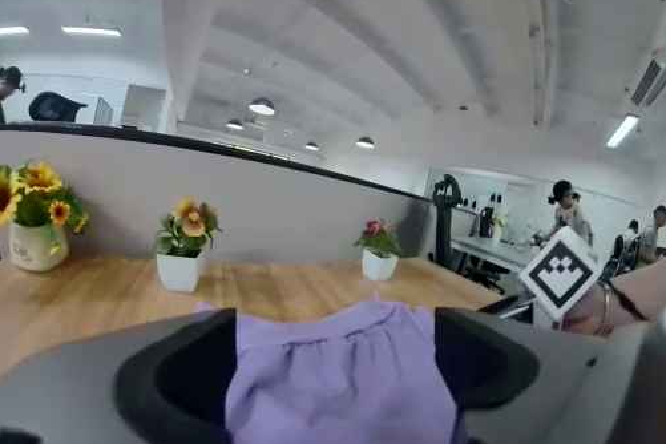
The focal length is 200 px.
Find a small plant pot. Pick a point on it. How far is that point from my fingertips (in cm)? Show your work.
Where the fingertips would meet: pixel (353, 305), depth ≈ 11.0 cm
Small plant pot: pixel (374, 267), depth ≈ 48.0 cm
Forward = object depth − fingertip depth = 48.0 − 11.0 = 37.0 cm
Right of the fingertips ≈ 7.7 cm
Down from the fingertips ≈ 7.9 cm
Distance = √(forward² + right² + down²) = √(37.0² + 7.7² + 7.9²) = 38.6 cm
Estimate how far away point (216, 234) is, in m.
0.45
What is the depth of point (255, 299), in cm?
30.9
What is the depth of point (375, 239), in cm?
48.8
